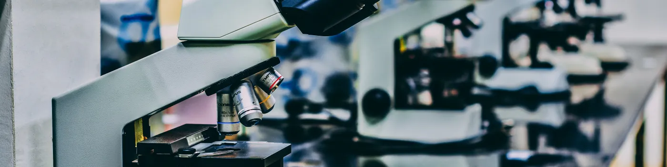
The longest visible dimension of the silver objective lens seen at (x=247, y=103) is 5 cm.
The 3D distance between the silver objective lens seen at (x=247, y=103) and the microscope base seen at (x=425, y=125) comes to 37 cm.
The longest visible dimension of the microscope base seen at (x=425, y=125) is 18 cm.
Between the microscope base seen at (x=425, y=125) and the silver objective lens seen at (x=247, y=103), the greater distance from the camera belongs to the microscope base.
